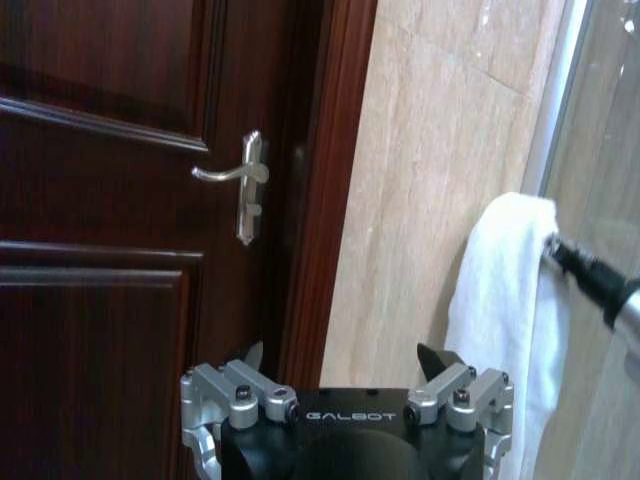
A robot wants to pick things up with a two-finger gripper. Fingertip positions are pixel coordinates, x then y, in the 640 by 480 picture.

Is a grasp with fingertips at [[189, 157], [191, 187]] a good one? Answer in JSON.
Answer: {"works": false, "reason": "off_balance"}

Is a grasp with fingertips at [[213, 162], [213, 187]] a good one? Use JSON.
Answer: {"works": true}

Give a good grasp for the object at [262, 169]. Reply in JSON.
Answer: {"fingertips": [[231, 158], [232, 187]]}

